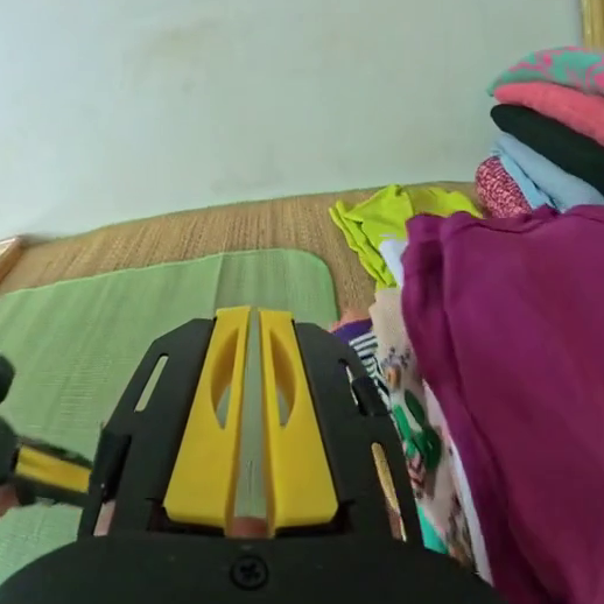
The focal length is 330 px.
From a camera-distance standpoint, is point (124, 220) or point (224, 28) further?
point (124, 220)

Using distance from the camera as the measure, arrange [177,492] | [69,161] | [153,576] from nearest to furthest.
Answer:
[153,576]
[177,492]
[69,161]

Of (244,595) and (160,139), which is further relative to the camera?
(160,139)

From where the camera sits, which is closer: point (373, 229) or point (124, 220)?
point (373, 229)

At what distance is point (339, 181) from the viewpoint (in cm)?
98.2

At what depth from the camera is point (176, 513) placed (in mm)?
54

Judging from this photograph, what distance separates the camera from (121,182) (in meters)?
0.924

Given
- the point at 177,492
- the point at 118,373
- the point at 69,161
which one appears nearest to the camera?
the point at 177,492

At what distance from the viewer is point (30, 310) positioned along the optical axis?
2.288ft

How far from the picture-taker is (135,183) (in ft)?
3.061

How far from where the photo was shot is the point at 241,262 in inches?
29.93

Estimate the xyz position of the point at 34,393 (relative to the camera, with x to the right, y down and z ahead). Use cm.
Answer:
(-53.1, 18.1, 49.1)

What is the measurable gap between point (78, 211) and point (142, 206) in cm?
26.4

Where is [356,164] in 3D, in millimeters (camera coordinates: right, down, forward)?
(173, -411, 950)

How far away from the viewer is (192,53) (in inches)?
27.69

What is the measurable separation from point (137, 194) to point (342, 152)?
66.6 centimetres

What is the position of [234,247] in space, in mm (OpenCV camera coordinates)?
(-168, -140, 814)

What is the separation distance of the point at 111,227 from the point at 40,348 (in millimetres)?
568

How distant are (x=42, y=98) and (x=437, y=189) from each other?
1221 mm

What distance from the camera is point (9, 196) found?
88.3 cm

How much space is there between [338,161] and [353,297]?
0.509m

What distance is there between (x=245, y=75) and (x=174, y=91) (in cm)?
20.4

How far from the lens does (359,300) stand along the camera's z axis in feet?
2.071
